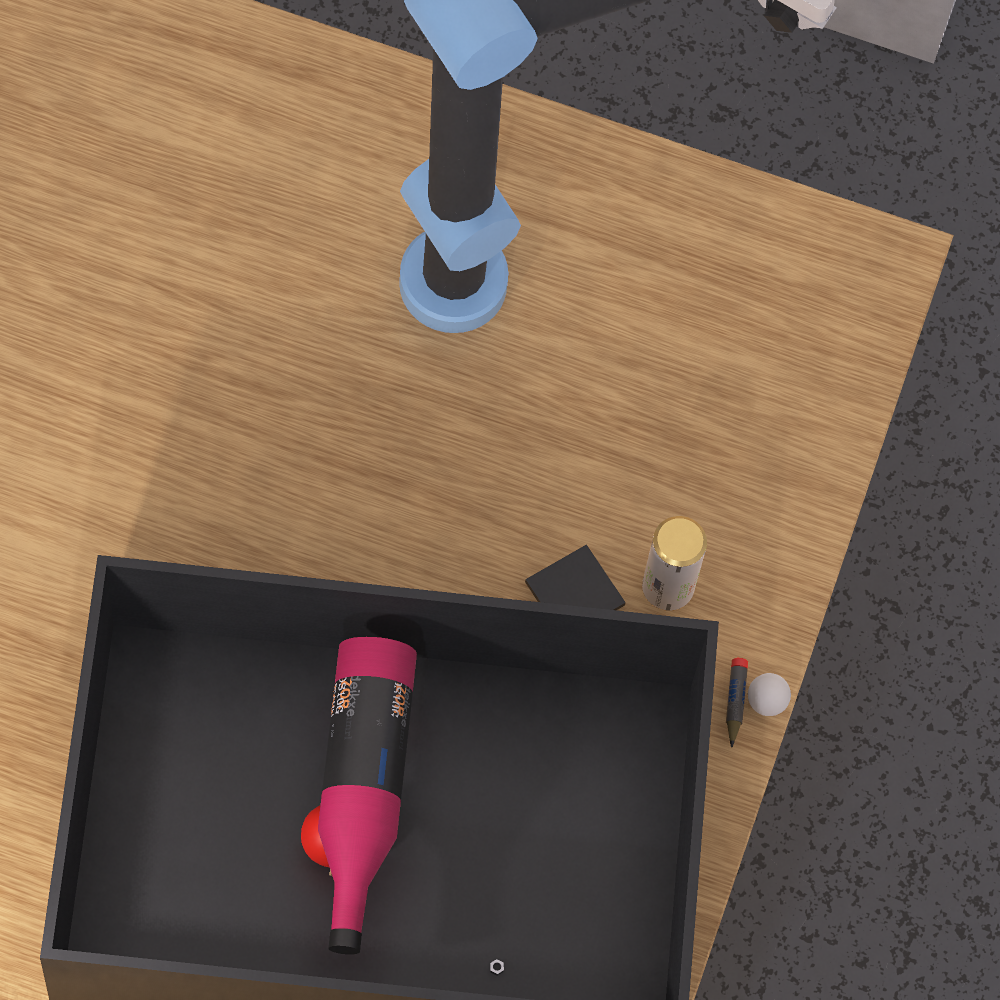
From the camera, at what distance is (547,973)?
3789mm

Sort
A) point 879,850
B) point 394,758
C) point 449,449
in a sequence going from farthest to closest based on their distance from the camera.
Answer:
1. point 879,850
2. point 449,449
3. point 394,758

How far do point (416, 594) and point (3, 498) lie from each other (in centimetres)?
47.4

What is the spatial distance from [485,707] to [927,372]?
1101 mm

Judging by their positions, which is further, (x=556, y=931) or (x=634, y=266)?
(x=634, y=266)

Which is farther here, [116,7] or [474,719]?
[116,7]

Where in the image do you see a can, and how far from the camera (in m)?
[674, 563], 3.815 m

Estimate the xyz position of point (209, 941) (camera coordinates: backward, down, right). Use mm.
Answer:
(-3783, 428, -281)

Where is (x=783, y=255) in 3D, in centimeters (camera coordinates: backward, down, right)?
(-409.1, -25.6, 29.7)

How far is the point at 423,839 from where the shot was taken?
3.832m

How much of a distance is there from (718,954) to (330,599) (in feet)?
3.061

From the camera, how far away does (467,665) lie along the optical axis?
153.61 inches

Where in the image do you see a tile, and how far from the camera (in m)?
[576,583], 3.934 m

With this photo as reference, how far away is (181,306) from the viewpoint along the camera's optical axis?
403.4cm

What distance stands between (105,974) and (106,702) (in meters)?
0.338

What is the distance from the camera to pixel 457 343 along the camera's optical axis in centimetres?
403.5

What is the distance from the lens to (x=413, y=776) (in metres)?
3.856

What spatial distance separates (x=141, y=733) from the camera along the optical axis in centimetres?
385.8

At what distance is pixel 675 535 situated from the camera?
3.824 meters
